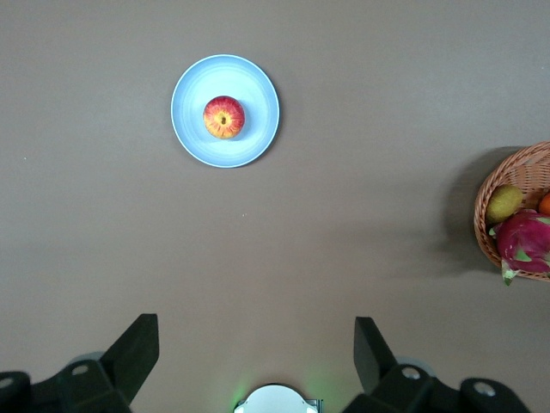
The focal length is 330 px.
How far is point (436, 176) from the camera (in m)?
0.630
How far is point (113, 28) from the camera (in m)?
0.603
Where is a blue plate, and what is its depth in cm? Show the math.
Position in the image: (218, 75)
Edge pixels: (225, 55), (225, 167)
Size in pixels = 167 - 55 = 112 px
Physical size ≈ 19.7 cm
Distance = focal length · physical size / size in pixels = 330 · 19.7 / 112 = 58.0 cm
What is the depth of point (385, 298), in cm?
68.4
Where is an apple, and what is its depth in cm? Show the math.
Position in the image: (224, 112)
Edge pixels: (223, 95), (223, 138)
Size in pixels = 138 - 95 = 43 px
Physical size ≈ 7.2 cm
Distance = focal length · physical size / size in pixels = 330 · 7.2 / 43 = 55.3 cm
